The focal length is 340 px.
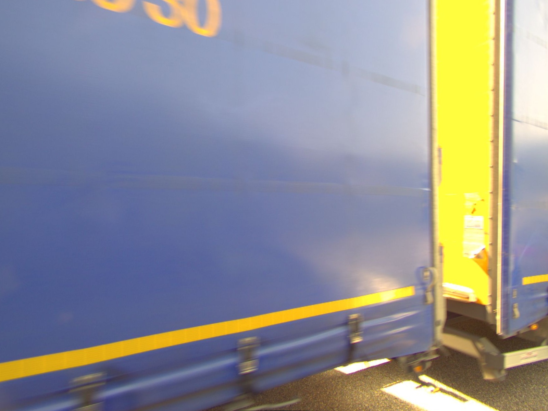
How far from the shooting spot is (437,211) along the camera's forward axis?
2073mm

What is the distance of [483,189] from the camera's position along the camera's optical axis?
2.90 meters

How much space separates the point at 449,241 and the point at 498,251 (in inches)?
40.9

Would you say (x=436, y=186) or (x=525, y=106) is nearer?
(x=436, y=186)

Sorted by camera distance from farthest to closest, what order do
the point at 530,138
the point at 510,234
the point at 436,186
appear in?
the point at 510,234
the point at 530,138
the point at 436,186

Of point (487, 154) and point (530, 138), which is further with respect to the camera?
point (487, 154)

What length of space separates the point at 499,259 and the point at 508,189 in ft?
1.90

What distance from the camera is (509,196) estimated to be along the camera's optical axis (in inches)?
106

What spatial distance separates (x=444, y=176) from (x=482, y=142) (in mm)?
1182

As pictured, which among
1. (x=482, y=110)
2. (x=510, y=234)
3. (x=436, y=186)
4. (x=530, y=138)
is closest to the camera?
(x=436, y=186)

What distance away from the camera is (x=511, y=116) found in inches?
107

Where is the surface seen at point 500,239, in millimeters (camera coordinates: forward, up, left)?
(2875, -293, -2111)

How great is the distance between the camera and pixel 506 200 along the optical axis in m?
2.74

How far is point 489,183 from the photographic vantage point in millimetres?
2844

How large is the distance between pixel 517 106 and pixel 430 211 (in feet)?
4.97

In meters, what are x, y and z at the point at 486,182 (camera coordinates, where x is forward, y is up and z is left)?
(2.88, 0.19, -1.99)

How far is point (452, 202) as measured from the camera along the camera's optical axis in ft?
6.97

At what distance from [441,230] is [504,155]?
1279 mm

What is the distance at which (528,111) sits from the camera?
8.32 feet

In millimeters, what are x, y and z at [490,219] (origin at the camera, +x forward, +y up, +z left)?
(2831, -116, -1994)

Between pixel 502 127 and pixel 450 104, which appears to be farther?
pixel 502 127

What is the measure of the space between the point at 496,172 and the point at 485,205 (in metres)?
0.28

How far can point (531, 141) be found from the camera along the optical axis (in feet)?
8.21
